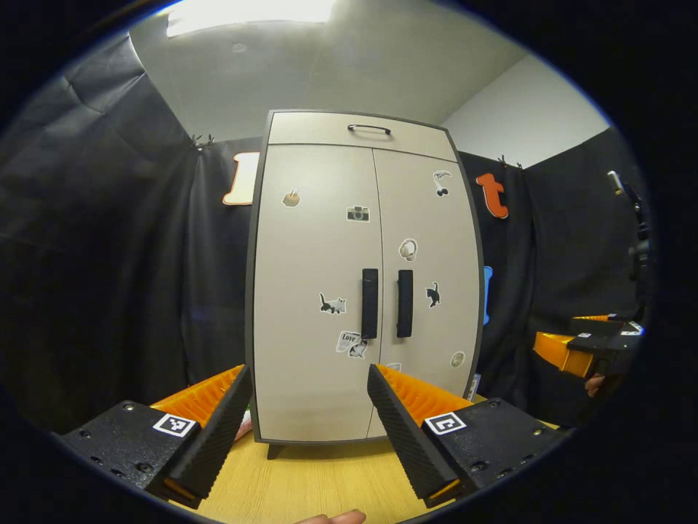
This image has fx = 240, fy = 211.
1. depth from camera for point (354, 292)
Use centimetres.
44.6 cm.
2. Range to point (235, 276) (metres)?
Looks like 0.841 m.
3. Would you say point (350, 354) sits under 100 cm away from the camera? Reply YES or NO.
YES
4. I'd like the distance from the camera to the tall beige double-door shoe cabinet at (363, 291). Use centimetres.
I'd say 42.0 cm.
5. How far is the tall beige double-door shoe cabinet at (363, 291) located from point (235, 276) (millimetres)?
Roughly 633 mm in a straight line.
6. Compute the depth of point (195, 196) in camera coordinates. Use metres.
I'd estimate 0.837 m.
